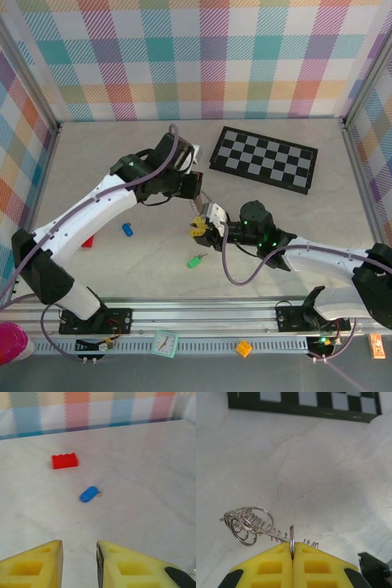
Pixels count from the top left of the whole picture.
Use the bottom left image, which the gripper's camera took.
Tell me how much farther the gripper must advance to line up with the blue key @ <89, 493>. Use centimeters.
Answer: 25.0
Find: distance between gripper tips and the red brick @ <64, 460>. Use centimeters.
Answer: 36.1
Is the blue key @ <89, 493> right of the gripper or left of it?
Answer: right
